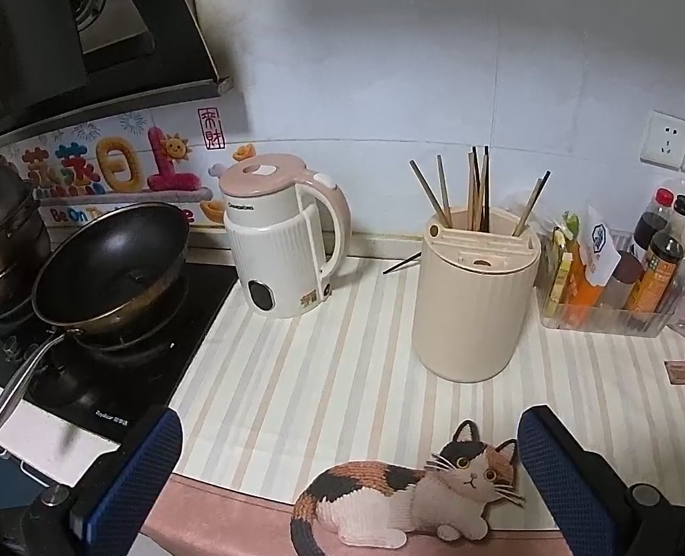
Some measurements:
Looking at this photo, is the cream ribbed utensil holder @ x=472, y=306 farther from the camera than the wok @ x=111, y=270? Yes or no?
No.
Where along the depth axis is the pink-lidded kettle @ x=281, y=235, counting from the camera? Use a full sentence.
From the viewpoint of this photo, the pink-lidded kettle @ x=281, y=235 is 0.552 metres away.
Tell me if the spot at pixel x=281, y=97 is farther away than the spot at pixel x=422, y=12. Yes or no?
Yes.
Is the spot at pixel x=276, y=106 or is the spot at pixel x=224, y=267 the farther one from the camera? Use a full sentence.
Looking at the spot at pixel x=276, y=106 and the spot at pixel x=224, y=267, the one further back is the spot at pixel x=224, y=267.
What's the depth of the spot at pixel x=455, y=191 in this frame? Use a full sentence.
From the lens, the spot at pixel x=455, y=191 is about 0.634 metres away.
